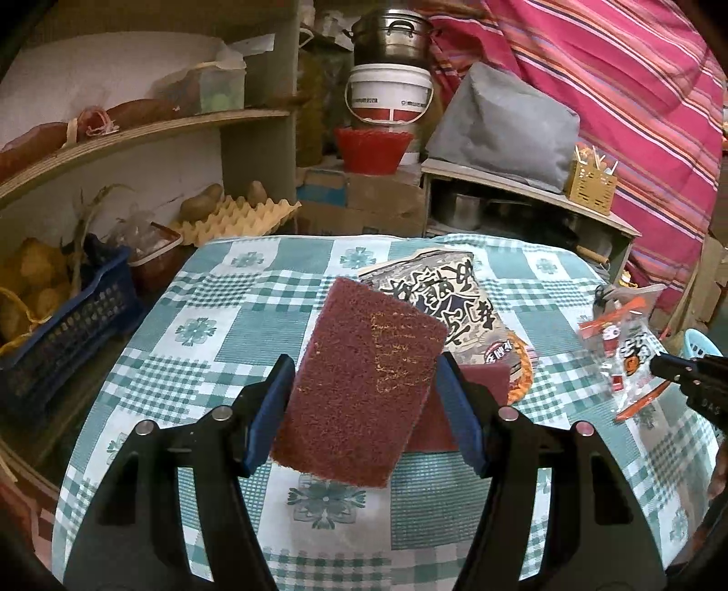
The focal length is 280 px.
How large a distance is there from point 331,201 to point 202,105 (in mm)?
432

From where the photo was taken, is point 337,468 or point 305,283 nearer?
point 337,468

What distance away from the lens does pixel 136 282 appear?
366 mm

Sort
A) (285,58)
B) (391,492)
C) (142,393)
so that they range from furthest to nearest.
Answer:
(285,58) → (142,393) → (391,492)

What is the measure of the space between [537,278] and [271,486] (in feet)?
1.42

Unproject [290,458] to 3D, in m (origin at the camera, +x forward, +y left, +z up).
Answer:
(0.094, 0.029, -0.067)

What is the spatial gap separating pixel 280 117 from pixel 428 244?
1.807 feet

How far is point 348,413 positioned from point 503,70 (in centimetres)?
121.5

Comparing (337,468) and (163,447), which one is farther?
(337,468)

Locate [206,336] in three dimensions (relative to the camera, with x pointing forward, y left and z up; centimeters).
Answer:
(25.3, 16.2, -4.8)

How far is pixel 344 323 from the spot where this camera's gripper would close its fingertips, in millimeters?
28

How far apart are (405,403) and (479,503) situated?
0.11 m

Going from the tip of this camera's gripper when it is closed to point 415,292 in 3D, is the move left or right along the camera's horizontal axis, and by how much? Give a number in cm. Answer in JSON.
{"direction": "right", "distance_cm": 3.7}

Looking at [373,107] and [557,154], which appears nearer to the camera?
[557,154]

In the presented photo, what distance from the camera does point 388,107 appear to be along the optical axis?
31.27 inches

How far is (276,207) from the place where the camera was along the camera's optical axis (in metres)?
0.71

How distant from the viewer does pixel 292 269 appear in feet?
1.19

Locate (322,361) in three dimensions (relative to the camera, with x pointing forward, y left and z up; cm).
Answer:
(10.8, 1.7, -2.9)

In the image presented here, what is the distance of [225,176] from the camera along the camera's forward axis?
2.515ft

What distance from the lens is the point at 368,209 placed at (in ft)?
2.37

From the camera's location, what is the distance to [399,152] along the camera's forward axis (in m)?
0.74

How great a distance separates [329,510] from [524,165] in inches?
36.99

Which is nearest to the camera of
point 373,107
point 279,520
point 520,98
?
point 279,520

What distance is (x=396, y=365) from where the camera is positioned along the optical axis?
0.372 feet

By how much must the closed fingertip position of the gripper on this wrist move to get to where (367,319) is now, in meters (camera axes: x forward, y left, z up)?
(-0.014, -0.002, 0.022)

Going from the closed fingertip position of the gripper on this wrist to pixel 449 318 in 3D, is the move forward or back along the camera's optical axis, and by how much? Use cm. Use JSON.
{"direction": "forward", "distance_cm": 6.5}

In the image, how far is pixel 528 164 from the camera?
0.70 metres
